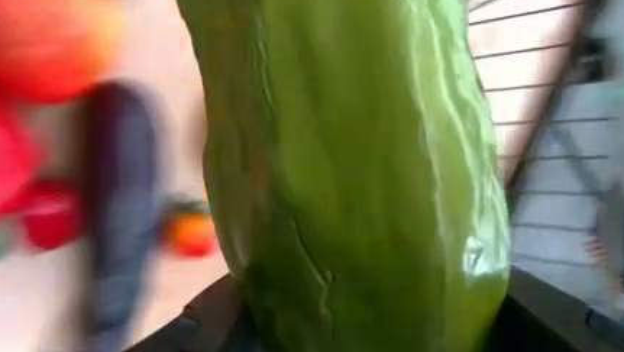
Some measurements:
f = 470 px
Depth to pixel (319,191), please. Give it in cm.
About 6.6 centimetres from the camera.
Which of pixel (171,154) and pixel (433,10) is at the greater distance from the camera?
Farther: pixel (171,154)
Distance of the green cucumber at (333,152) from the lens (cm)?
6.6 centimetres or so.
What's the camera depth reading for pixel (281,22) (cm)?
I'd estimate 6.5 centimetres.
What's the camera depth reading for pixel (329,83) (cm)?
6.5 centimetres or so.
